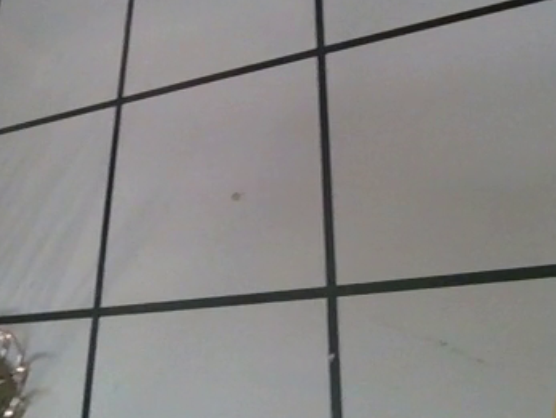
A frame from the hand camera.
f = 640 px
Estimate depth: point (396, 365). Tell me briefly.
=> Relative to the camera, point (396, 365) sits at a depth of 0.206 m.
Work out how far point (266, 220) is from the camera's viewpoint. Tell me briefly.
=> Along the camera's viewing axis, point (266, 220) is 0.242 m out.
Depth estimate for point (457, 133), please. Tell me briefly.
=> Seen from the camera, point (457, 133) lies at a depth of 0.225 m.
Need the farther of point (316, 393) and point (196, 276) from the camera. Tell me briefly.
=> Measured from the camera, the farther of point (316, 393) and point (196, 276) is point (196, 276).
